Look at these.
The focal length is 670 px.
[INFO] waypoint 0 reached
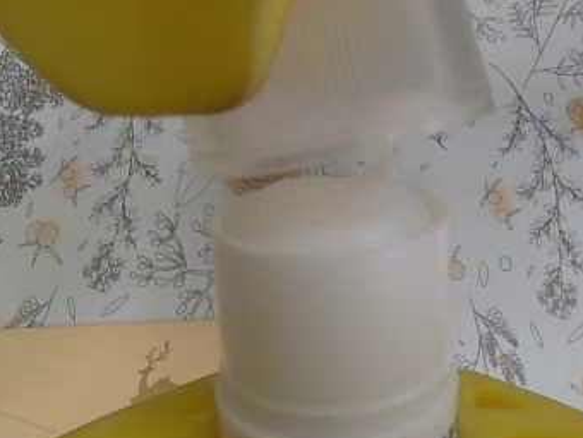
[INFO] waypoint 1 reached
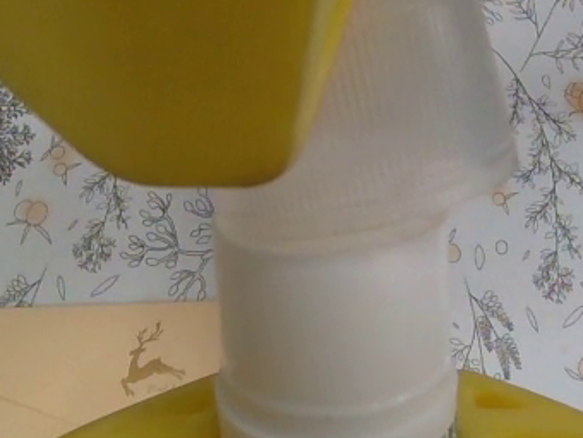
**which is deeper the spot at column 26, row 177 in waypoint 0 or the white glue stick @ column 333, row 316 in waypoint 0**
spot at column 26, row 177 in waypoint 0

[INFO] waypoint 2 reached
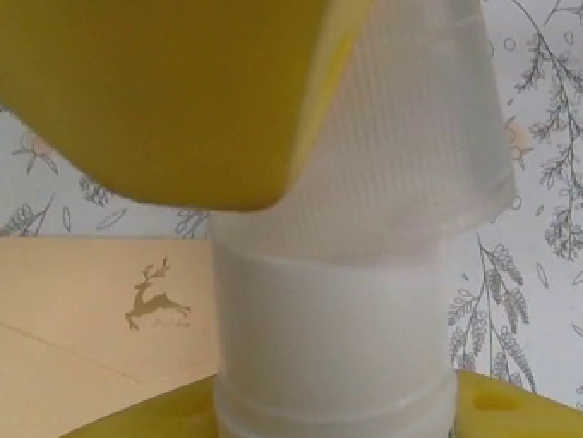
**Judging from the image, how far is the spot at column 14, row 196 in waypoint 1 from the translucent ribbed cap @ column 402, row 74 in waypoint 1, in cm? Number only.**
29.0

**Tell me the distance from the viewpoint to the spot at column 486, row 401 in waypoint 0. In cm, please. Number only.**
8.2

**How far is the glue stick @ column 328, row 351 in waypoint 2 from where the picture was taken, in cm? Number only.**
6.0

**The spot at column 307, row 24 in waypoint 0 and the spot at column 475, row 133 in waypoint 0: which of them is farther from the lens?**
spot at column 475, row 133 in waypoint 0

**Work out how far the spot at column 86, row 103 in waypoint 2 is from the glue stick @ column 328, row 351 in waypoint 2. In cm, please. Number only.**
3.0

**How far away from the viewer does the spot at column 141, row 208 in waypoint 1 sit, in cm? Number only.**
30.6

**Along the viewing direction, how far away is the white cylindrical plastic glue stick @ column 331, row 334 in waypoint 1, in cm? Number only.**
5.8

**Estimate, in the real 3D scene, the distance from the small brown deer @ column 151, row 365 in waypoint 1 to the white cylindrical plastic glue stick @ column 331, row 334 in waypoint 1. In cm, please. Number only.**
23.6

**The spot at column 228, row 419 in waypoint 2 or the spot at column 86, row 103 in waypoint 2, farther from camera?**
spot at column 228, row 419 in waypoint 2

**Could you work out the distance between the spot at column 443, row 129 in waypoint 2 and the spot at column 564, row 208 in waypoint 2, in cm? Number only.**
25.6

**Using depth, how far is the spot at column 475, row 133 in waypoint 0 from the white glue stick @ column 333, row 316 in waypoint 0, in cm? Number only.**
28.1

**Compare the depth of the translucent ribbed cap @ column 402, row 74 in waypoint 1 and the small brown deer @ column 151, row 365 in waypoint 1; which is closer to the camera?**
translucent ribbed cap

